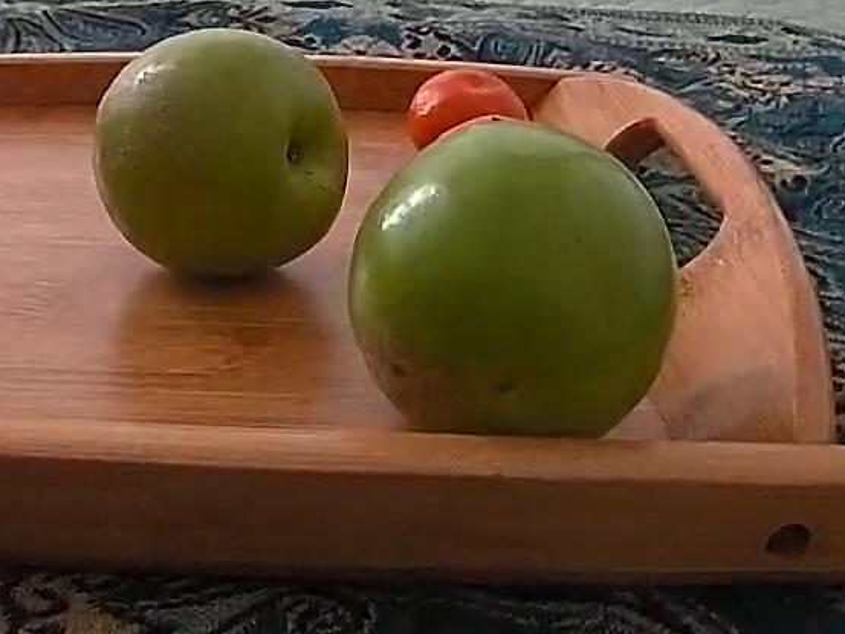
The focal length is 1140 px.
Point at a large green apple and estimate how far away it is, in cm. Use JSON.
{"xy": [517, 275], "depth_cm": 17.5}
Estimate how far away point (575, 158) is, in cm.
18.3
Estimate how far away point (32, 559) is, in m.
0.18
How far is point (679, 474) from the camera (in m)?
0.17
